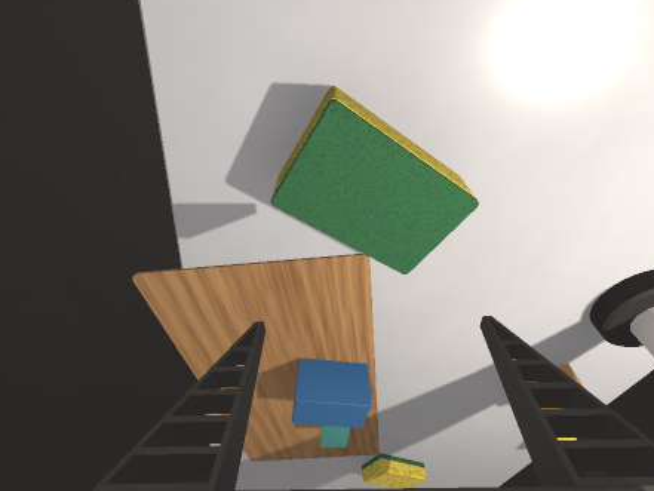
### How far off is the sponge at <371, 186> from whoever took this picture, in millimeters? Reply in plain English.
As far as I can tell, the sponge at <371, 186> is 200 mm from the camera.

### Could you estimate how far the surface at <68, 39> is from the camera, in millimeters? Reply in plain English.
The depth of the surface at <68, 39> is 993 mm.

### Does the surface at <444, 398> appear deeper in the image than the surface at <496, 456>? (Y/N)
N

### depth from camera for the block at <331, 393>
Use millimeters. Reply in plain English.
From where the picture was taken, the block at <331, 393> is about 339 mm away.

### Can you measure the sponge at <371, 186> to the block at <331, 393>, in millimeters? Reply in plain English.
Measured point to point, the sponge at <371, 186> and the block at <331, 393> are 237 mm apart.

